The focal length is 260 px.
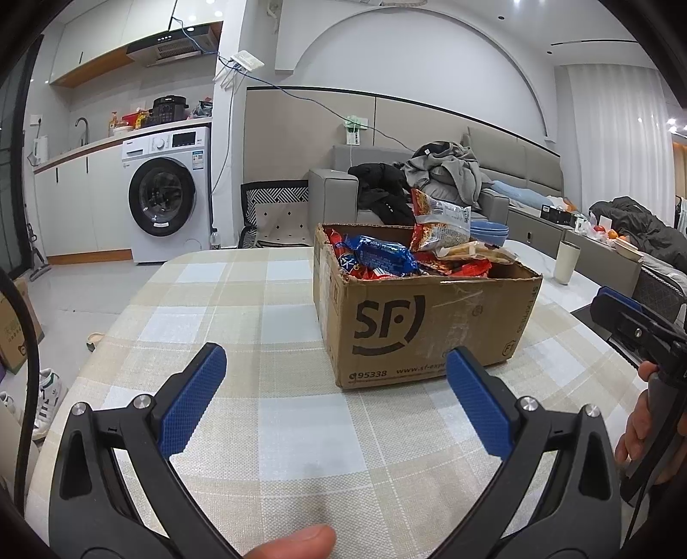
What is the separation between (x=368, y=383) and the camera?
0.229 m

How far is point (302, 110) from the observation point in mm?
2277

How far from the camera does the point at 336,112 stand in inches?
91.52

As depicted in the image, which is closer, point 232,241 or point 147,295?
point 147,295

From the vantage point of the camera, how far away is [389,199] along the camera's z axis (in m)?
1.499

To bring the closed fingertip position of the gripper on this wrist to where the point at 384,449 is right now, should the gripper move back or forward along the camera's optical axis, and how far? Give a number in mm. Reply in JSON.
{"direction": "forward", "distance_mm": 49}

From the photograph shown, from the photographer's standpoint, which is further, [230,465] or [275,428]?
[275,428]

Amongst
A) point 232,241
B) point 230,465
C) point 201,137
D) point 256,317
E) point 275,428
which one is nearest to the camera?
point 230,465

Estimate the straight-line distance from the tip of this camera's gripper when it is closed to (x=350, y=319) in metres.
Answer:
0.064

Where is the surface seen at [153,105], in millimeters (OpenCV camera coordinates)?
(-1603, -1449, 1545)

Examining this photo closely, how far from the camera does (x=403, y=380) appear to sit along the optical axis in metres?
0.234

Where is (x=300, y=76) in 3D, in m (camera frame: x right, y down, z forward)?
(-0.375, -2.016, 2.173)

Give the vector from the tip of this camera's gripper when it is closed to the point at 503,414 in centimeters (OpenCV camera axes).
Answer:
(5.4, 1.1, -6.8)

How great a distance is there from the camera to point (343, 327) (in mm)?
197

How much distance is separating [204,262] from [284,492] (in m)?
0.488

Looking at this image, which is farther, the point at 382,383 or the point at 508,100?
the point at 508,100

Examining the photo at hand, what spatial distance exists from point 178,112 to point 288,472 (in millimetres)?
2493

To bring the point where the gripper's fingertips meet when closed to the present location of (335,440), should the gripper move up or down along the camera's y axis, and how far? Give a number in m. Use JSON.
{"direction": "down", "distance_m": 0.109}

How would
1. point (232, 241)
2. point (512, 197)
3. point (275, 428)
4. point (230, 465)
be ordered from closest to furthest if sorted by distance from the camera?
point (230, 465)
point (275, 428)
point (232, 241)
point (512, 197)

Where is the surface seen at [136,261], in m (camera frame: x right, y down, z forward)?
(-1.628, -0.080, 1.693)

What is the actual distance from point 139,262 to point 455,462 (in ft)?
7.769

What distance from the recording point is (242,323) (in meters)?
0.340

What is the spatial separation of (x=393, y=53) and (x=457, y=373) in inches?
129.25

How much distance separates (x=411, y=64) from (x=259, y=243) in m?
2.602

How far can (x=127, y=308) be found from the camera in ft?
1.078

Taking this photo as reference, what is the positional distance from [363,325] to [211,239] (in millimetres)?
1823

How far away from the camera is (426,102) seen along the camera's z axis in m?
2.416
